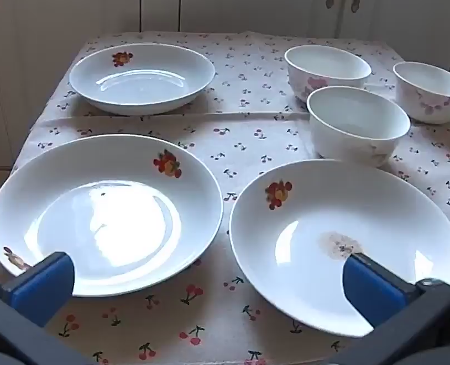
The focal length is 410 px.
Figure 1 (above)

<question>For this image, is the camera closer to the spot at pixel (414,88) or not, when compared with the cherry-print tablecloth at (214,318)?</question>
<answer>No.</answer>
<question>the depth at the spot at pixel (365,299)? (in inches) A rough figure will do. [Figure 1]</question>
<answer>Seen from the camera, the spot at pixel (365,299) lies at a depth of 5 in.</answer>
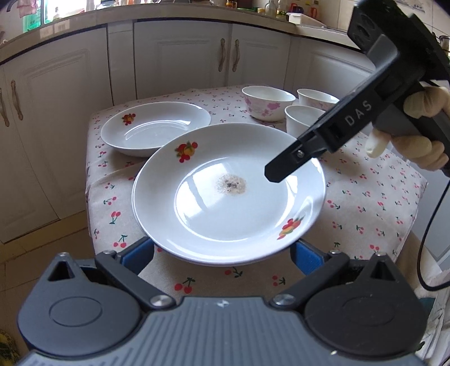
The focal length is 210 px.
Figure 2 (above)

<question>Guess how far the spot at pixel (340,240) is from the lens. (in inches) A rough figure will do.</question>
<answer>From the viewpoint of this photo, the spot at pixel (340,240) is 8 in away.</answer>
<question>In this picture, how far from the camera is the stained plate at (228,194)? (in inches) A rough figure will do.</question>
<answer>The depth of the stained plate at (228,194) is 8 in.</answer>
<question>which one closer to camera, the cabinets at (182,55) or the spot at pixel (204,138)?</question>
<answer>Comparing the cabinets at (182,55) and the spot at pixel (204,138), the smaller distance from the camera belongs to the spot at pixel (204,138).</answer>
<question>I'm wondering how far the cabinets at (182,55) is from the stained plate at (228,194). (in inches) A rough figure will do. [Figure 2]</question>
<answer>The segment joining the stained plate at (228,194) and the cabinets at (182,55) has a length of 26 in.</answer>
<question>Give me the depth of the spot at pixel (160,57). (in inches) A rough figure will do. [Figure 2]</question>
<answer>The camera is separated from the spot at pixel (160,57) by 23 in.</answer>
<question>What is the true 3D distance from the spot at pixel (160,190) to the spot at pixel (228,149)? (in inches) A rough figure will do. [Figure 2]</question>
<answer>Going straight from the spot at pixel (160,190) to the spot at pixel (228,149) covers 4 in.</answer>
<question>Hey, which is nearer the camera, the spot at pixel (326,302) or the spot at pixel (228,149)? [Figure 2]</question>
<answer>Of the spot at pixel (326,302) and the spot at pixel (228,149), the one in front from the camera's view is the spot at pixel (326,302).</answer>
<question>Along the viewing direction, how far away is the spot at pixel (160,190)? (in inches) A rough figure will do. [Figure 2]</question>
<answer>Measured from the camera, the spot at pixel (160,190) is 8 in away.</answer>
